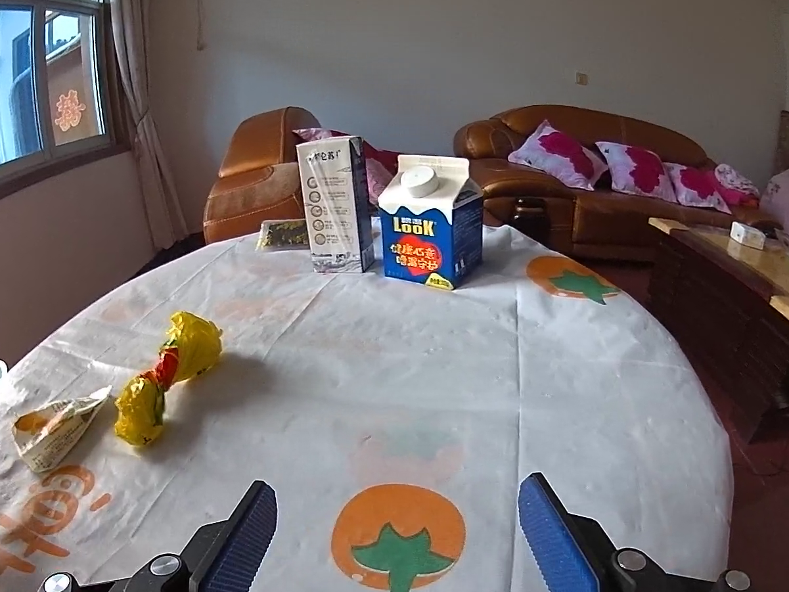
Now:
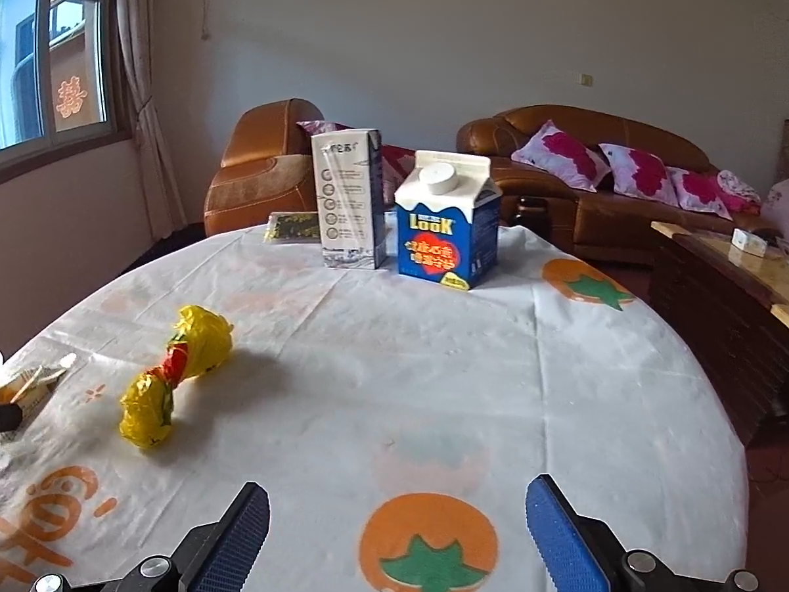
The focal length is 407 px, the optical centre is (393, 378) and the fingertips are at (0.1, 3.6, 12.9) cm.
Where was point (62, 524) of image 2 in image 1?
[60, 518]
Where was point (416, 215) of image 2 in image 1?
[399, 218]
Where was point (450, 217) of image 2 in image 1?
[432, 219]
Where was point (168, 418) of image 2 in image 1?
[160, 418]
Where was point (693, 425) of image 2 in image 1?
[674, 415]
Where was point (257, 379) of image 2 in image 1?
[245, 380]
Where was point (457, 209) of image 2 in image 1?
[438, 210]
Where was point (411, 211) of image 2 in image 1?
[394, 214]
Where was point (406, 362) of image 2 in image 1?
[387, 361]
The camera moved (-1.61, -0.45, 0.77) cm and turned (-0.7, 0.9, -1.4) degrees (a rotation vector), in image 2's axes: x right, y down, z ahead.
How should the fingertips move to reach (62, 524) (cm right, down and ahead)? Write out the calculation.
Same point in image 1: (60, 518)
Lens distortion: too large to triangulate
Depth by eye ≈ 14.6 cm
Right of the camera ≈ -17.0 cm
Down from the camera ≈ 7.5 cm
From the fingertips = (right, down, depth) - fingertips = (-17.0, 7.5, 14.6) - (0.1, 3.6, 12.9) = (-17.1, 3.9, 1.7) cm
If I closed now, would that point be between the fingertips? no
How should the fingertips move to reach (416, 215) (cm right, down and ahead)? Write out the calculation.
Same point in image 1: (399, 218)
Lens distortion: too large to triangulate
Depth by eye ≈ 32.6 cm
Right of the camera ≈ 2.0 cm
Down from the camera ≈ -13.9 cm
From the fingertips = (right, down, depth) - fingertips = (2.0, -13.9, 32.6) - (0.1, 3.6, 12.9) = (1.9, -17.5, 19.7) cm
If I closed now, would that point be between the fingertips? no
